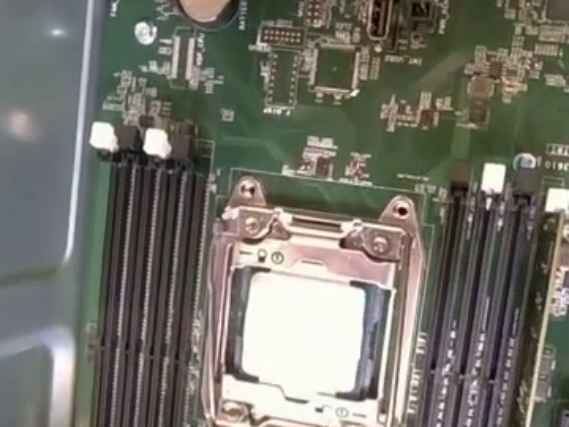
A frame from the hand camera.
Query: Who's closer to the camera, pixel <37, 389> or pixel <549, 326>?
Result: Closer: pixel <549, 326>
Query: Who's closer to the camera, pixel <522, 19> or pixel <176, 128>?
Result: Closer: pixel <522, 19>
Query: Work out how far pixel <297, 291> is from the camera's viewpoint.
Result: That's 218 mm.
